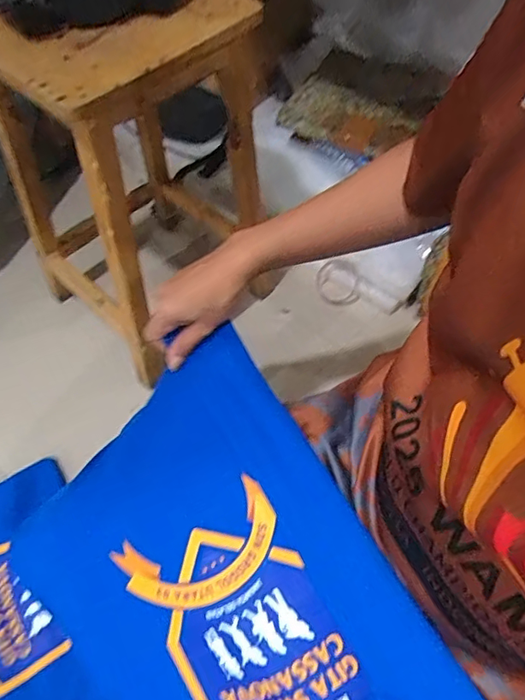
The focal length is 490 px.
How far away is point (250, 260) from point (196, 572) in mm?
319

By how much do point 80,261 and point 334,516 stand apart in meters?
0.77

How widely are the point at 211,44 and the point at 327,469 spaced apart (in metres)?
0.50

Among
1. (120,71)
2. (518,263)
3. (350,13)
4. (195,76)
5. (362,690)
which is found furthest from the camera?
(350,13)

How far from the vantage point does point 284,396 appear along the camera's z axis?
0.89m

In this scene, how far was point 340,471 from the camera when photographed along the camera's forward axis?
0.46m

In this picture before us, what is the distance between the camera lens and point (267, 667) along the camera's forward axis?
1.370 ft

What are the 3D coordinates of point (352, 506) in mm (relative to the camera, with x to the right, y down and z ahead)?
(82, 145, 448)

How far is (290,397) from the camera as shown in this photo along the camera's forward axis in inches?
35.01

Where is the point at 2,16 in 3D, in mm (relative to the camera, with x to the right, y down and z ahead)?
(-298, -378, 574)

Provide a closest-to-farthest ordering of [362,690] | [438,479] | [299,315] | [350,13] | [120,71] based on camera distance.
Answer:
[438,479] < [362,690] < [120,71] < [299,315] < [350,13]

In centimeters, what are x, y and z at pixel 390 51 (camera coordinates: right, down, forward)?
(27.9, -65.5, 117.3)

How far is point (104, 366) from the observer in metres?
1.03

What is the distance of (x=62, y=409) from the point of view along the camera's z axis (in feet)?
3.18

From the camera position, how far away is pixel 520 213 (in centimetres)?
26.5

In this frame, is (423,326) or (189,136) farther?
(189,136)

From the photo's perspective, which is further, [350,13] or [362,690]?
[350,13]

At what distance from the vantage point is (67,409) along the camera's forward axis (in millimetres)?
971

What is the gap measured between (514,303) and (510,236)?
1.43 inches

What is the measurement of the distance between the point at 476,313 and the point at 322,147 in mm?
924

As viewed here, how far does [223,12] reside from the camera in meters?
0.61

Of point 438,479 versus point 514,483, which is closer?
point 514,483

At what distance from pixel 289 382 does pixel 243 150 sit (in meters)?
0.40
